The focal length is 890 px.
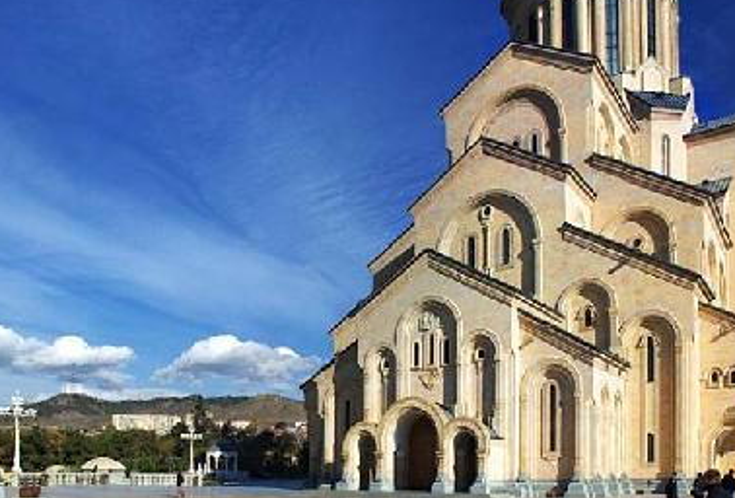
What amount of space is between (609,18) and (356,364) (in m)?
24.9

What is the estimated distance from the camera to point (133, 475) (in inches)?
1900

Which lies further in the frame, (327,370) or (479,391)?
(327,370)

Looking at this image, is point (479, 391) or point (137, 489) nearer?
point (479, 391)

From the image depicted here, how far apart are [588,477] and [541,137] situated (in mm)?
17549

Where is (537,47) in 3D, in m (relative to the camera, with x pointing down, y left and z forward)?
(-9.94, -8.38, 44.11)

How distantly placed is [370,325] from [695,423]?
13279 mm

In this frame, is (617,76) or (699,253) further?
(617,76)

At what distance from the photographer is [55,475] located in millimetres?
46879

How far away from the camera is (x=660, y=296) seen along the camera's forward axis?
36563 millimetres

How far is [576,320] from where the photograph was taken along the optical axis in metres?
38.3

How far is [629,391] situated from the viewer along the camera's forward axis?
1470 inches

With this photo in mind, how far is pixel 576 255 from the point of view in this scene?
3806 centimetres

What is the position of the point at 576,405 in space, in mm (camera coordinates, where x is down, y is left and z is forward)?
(5722, -7650, 33418)

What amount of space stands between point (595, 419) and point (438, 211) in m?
12.7

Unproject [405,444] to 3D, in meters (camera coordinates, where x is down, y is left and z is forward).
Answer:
(7.82, -1.50, 36.32)

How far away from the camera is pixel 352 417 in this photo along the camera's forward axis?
39.1 meters

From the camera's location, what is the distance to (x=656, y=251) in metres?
41.3

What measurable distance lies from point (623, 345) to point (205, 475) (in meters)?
26.3

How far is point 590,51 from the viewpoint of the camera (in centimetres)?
4915

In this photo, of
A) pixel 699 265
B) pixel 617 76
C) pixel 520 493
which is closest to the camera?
pixel 520 493

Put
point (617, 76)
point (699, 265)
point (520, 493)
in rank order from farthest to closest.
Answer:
point (617, 76) > point (699, 265) > point (520, 493)

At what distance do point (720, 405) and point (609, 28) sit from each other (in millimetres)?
22548
